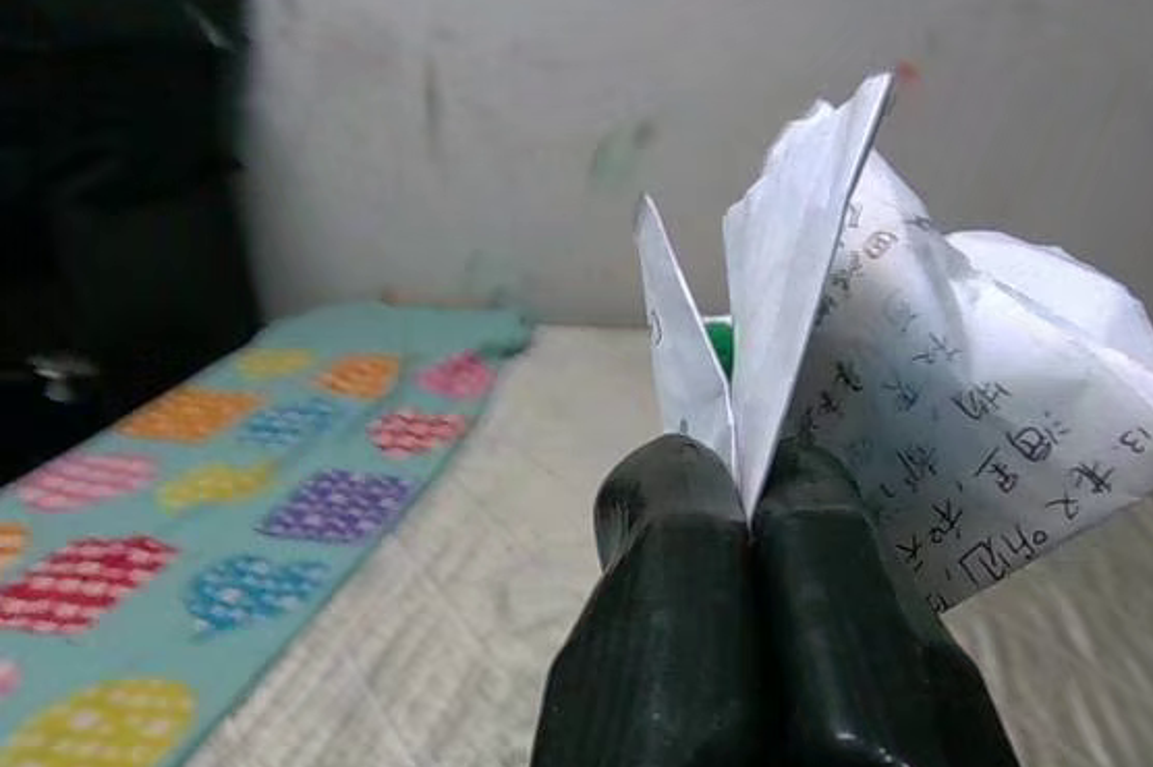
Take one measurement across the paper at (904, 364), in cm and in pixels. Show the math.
Actual size ≈ 5.9 cm
Edge pixels: (747, 197), (1067, 537)
Size in the image = sqrt((1067 - 747)^2 + (537 - 197)^2) = 467 px
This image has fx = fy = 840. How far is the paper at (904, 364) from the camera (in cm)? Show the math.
Distance = focal length * actual size / size in the image = 840 * 5.9 / 467 = 10.6 cm
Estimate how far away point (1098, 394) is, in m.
0.096
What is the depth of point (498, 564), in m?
0.792
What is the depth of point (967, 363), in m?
0.105
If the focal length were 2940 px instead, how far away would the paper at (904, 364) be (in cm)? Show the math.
Distance = focal length * actual size / size in the image = 2940 * 5.9 / 467 = 37.1 cm
